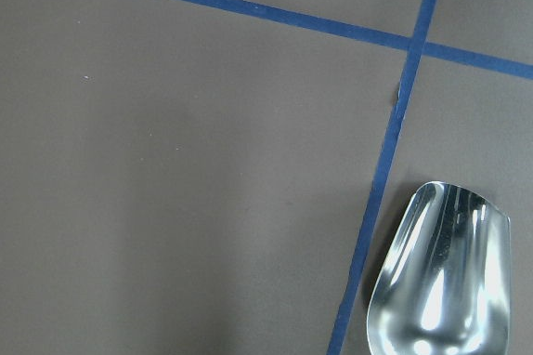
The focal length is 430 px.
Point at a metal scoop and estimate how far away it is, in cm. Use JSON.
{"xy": [438, 320], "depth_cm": 30.8}
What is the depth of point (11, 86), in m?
0.34
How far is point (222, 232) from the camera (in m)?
0.34
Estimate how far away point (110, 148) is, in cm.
33.8
